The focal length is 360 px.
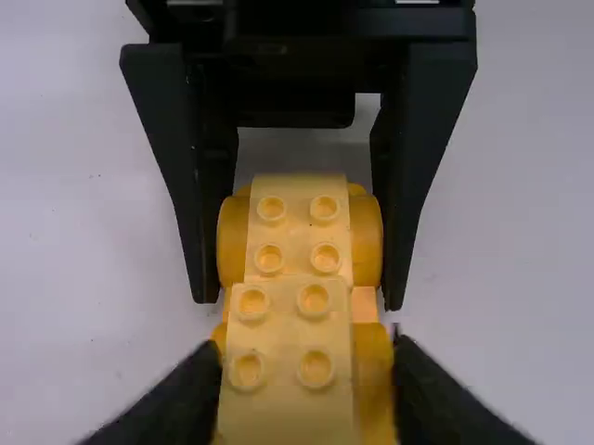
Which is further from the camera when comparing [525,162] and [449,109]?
[525,162]

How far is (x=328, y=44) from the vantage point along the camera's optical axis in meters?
0.101

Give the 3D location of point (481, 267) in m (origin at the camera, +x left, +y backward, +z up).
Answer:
(-0.072, -0.148, -0.017)

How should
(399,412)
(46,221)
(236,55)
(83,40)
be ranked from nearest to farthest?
(399,412) < (236,55) < (46,221) < (83,40)

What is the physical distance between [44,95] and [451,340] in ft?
0.761

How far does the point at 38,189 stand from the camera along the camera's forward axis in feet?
0.545

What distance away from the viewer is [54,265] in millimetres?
150

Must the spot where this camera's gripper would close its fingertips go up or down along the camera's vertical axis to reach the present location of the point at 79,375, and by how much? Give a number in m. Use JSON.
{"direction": "down", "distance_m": 0.020}

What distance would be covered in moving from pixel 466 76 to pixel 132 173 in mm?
145

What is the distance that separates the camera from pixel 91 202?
0.163m

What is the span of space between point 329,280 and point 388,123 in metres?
0.053

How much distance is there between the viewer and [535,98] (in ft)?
0.619

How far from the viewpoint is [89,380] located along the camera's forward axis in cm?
13.0

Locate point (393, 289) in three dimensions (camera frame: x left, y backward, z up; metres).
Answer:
(-0.029, -0.118, -0.021)

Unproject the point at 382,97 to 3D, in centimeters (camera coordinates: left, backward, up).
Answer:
(-2.7, -12.6, 4.5)

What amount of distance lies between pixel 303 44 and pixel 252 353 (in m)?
0.084

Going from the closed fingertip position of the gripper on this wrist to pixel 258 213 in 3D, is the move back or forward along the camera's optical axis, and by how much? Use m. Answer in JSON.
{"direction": "forward", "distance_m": 0.018}

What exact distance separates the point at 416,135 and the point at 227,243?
66 mm

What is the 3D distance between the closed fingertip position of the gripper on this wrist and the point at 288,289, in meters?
0.018

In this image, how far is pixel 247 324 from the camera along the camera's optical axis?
0.095 m

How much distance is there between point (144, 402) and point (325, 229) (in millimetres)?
67

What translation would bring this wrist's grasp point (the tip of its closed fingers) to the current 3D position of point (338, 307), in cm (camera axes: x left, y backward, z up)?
(-0.8, 0.0, 1.3)

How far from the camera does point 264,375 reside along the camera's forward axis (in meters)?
0.086

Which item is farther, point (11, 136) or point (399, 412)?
point (11, 136)

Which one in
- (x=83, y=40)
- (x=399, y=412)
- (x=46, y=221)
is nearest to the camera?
(x=399, y=412)

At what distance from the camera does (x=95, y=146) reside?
177 mm
